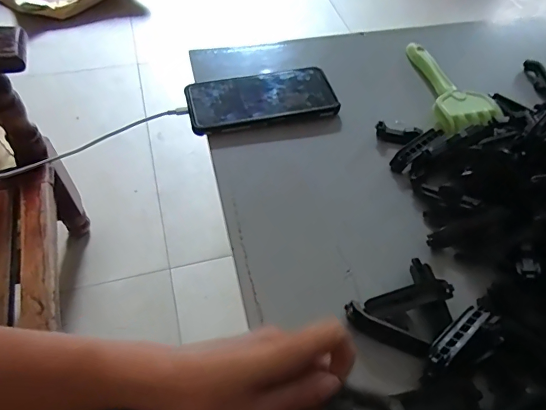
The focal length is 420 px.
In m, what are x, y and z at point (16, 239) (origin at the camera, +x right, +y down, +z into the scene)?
(-0.408, 0.055, 0.670)

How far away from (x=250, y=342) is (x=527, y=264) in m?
0.243

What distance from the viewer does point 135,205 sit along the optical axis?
1088 mm

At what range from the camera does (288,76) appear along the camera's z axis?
1.679 feet

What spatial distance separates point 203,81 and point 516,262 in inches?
15.05

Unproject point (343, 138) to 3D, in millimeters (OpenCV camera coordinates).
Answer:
(79, -74, 473)

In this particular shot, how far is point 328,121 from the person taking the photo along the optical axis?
18.97 inches

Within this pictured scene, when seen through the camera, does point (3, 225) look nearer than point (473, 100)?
No

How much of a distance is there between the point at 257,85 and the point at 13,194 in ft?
1.641

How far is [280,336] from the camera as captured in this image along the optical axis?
256mm

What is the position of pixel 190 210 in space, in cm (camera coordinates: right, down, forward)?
(-21.9, 1.3, 112.3)

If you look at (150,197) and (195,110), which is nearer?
(195,110)

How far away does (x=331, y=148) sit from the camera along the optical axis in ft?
1.530

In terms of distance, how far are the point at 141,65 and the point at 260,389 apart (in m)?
1.451

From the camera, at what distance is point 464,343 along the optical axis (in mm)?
312

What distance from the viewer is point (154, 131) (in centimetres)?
124.0

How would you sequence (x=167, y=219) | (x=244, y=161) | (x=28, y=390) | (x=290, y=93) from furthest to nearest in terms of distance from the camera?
(x=167, y=219) > (x=290, y=93) > (x=244, y=161) > (x=28, y=390)

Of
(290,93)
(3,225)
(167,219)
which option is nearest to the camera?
(290,93)

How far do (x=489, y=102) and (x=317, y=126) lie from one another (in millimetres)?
204

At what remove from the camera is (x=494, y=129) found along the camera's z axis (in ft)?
1.444

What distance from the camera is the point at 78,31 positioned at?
1.591 m

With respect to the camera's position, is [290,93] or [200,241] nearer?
[290,93]

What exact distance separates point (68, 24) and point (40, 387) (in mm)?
1807
